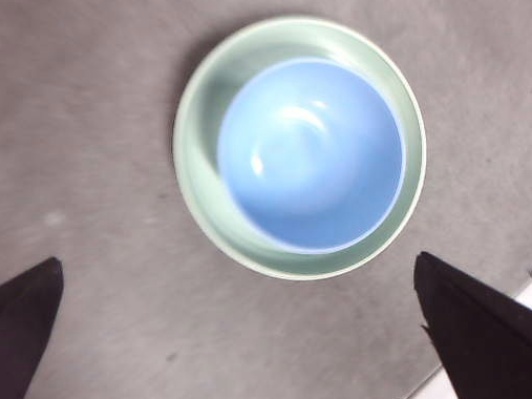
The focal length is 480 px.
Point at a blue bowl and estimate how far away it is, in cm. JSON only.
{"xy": [311, 161], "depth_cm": 38.5}
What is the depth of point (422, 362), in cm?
39.8
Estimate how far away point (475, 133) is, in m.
0.42
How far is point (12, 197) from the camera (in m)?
0.35
